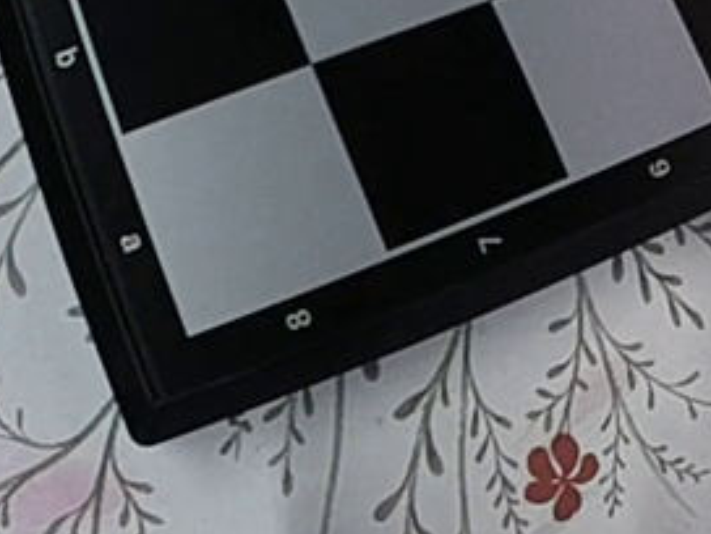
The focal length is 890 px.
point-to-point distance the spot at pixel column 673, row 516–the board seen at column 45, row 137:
0.127 m
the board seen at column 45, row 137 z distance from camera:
0.133 m
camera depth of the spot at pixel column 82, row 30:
0.134 m
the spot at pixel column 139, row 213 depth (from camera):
0.133 m
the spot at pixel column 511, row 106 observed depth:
0.139 m
